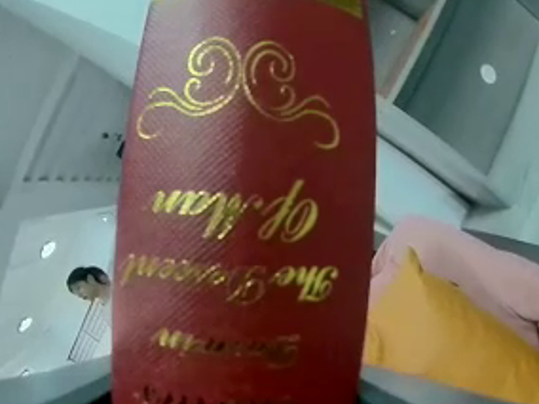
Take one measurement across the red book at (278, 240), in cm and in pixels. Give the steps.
Physical size ≈ 6.6 cm
Edges: (119, 229), (370, 247)
Size in the image = sqrt((370 - 119)^2 + (247 - 229)^2) = 252 px
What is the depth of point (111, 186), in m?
3.444
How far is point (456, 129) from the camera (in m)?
0.576
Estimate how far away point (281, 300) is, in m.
0.060
